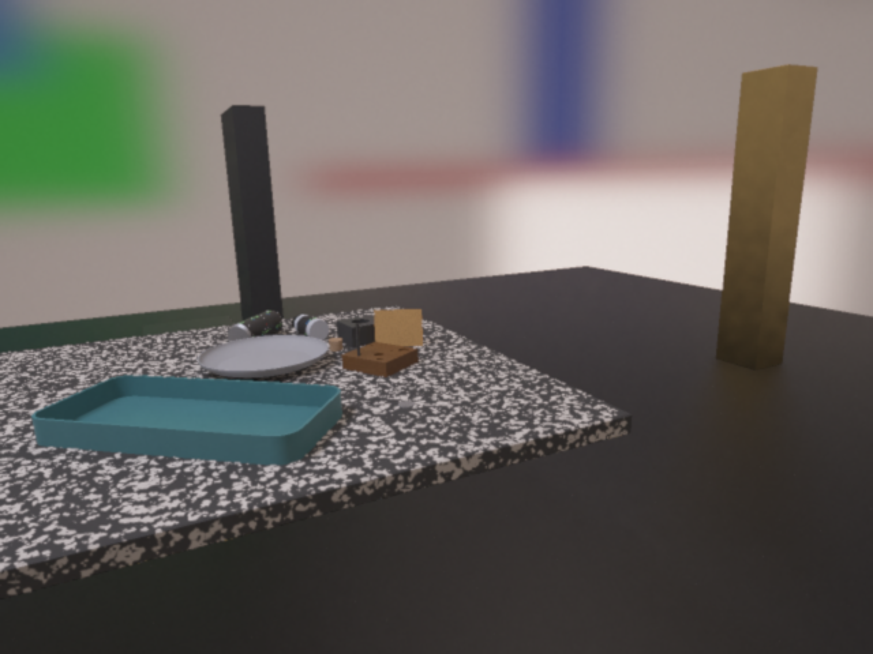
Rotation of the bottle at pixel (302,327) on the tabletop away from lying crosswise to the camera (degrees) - 52°
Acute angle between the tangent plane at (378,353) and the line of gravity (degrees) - 89°
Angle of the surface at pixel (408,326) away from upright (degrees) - 0°
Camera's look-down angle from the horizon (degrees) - 14°
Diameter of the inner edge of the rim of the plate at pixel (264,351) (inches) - 9 inches
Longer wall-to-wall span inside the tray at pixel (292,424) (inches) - 15 inches
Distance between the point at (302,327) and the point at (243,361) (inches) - 7 inches
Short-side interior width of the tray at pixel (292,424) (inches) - 7 inches
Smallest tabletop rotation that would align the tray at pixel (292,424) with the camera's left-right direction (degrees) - 12°
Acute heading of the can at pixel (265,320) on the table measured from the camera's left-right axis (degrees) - 75°
